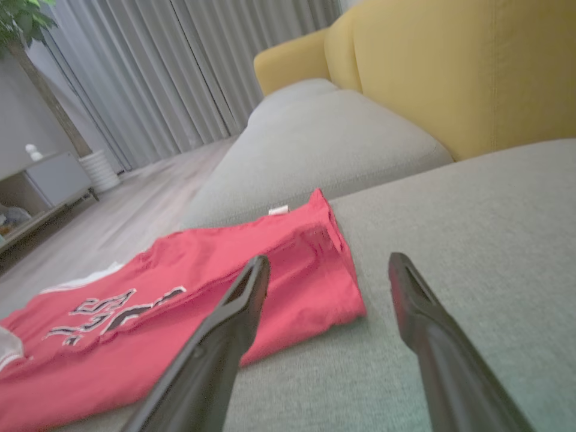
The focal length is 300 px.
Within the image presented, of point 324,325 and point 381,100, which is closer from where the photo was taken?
point 324,325

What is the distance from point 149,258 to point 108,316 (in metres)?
0.10

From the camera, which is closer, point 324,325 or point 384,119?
point 324,325

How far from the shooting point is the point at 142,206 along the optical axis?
2.19 metres

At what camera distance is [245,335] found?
8.2 centimetres

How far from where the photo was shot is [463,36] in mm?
434

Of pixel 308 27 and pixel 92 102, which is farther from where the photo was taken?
pixel 92 102

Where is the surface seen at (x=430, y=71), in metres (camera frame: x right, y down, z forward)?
(0.280, -0.285, 0.571)

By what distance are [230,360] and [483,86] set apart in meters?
0.53

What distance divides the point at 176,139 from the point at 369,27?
3041 mm

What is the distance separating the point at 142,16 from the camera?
3136 millimetres

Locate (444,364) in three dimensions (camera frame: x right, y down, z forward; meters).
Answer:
(0.037, 0.035, 0.062)

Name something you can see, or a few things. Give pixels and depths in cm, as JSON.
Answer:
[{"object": "yellow backrest", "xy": [480, 72], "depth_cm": 42.4}]

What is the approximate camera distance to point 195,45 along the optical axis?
3.23 m

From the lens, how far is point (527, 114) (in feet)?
1.35

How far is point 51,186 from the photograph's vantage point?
240.6cm

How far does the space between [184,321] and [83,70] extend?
4.05 metres

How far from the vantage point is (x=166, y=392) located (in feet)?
0.21
